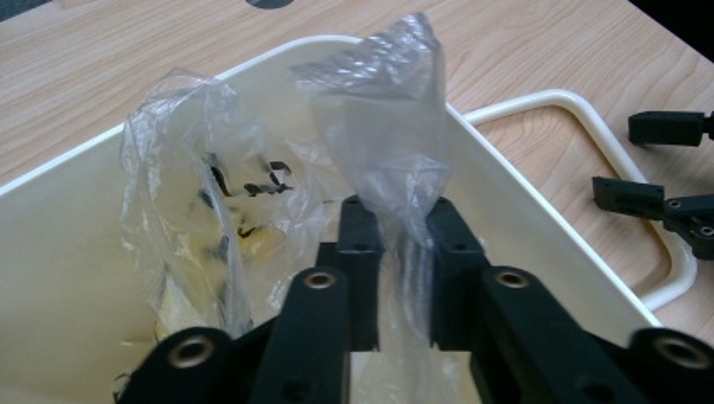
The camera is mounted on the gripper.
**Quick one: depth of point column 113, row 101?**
About 26cm.

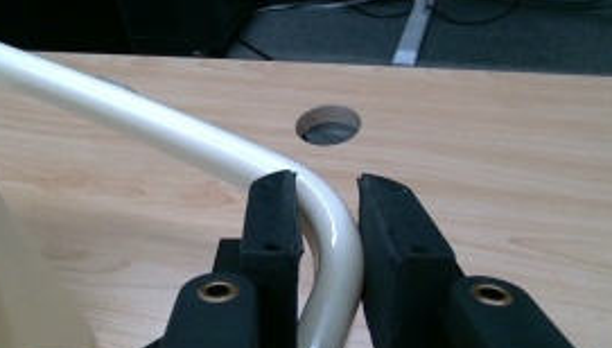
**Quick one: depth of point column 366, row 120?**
About 38cm.

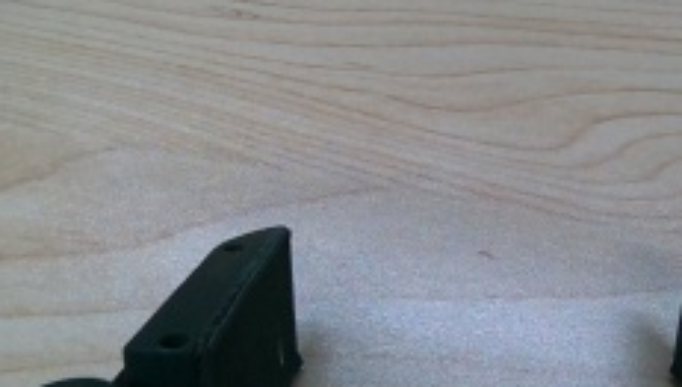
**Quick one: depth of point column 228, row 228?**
About 12cm.

